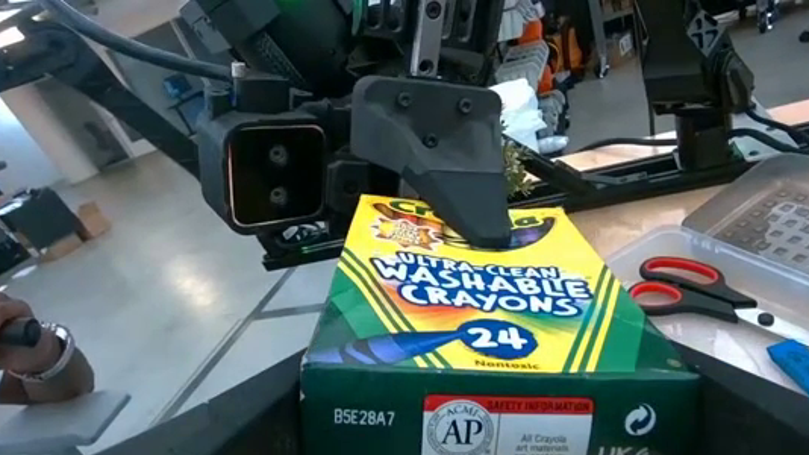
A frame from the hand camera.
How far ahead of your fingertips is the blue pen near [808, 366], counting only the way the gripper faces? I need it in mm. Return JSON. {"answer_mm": 176}
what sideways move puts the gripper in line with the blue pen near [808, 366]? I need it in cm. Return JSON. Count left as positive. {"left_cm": -22.4}
